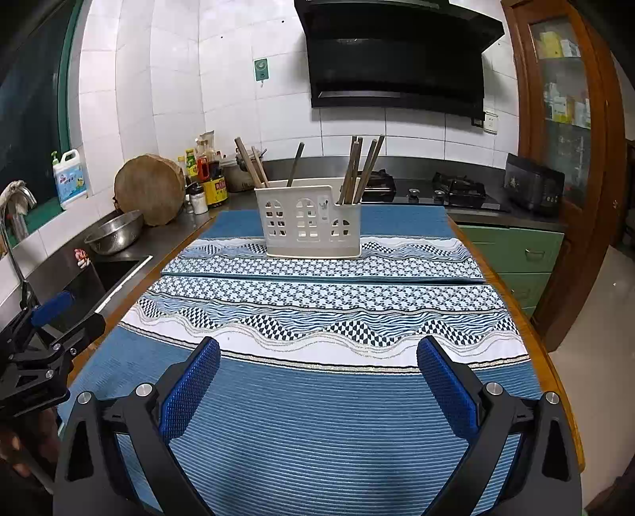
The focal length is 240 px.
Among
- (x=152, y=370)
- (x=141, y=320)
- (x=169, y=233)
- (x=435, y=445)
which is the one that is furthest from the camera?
(x=169, y=233)

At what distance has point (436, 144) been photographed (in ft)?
3.440

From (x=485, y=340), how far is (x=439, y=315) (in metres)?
0.080

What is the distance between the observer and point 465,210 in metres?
0.755

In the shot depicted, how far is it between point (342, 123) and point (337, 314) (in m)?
1.083

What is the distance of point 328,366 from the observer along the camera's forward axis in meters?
0.272

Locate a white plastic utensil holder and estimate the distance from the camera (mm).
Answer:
[310,221], 439 mm

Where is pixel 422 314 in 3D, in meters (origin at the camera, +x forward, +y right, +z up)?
(0.322, 0.151, -0.064)

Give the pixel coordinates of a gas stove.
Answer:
[436,190]

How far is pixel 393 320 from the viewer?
0.322m

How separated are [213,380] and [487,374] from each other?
0.336 meters

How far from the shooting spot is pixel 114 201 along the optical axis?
2.629ft

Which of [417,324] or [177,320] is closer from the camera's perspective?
[417,324]

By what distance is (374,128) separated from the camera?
1064 millimetres

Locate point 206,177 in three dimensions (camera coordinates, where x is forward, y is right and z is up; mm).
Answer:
(884, -453, 382)

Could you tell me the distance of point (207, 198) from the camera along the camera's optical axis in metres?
0.911

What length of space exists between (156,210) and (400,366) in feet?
3.234

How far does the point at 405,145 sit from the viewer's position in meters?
1.086

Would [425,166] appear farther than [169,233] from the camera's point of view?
Yes
